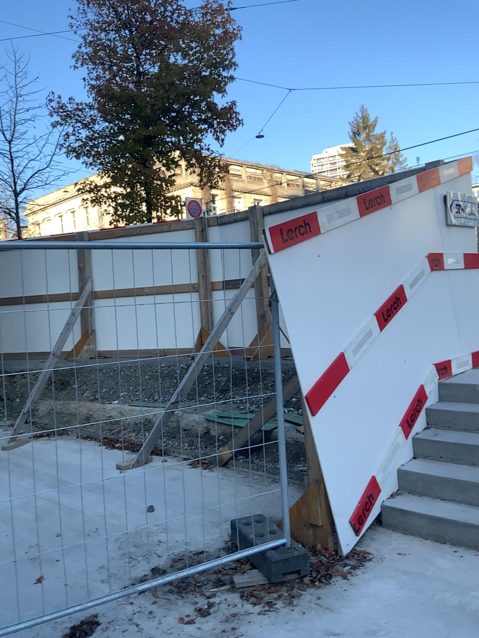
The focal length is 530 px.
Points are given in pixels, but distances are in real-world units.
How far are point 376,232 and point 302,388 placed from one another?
1521 millimetres

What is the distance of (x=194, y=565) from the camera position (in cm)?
298

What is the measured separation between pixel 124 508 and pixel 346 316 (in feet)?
7.97

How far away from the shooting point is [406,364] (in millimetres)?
4355

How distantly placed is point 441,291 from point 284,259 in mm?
2229

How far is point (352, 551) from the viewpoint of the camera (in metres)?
3.33

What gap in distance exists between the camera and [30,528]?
4.02m

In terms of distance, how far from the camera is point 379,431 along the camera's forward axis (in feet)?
13.0

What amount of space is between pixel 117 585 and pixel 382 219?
123 inches

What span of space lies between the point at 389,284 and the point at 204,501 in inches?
91.9

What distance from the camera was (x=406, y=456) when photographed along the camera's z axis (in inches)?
160

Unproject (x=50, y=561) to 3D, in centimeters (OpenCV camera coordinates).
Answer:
(-125, 165, 353)

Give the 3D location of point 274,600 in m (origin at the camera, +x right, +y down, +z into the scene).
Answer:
(0.20, 1.57, 2.89)

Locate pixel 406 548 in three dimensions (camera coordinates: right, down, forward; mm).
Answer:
(1076, 1512, 3396)

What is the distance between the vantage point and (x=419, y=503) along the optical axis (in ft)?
11.8

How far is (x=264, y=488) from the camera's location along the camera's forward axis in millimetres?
4664

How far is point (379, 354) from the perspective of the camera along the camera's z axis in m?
4.00

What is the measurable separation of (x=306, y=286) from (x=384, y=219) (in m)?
1.20
